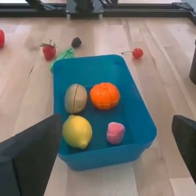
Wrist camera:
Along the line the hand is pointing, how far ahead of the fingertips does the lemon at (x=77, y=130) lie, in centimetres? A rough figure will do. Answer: 12 centimetres
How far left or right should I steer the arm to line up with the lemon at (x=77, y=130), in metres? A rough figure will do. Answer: 0.04 metres to the left
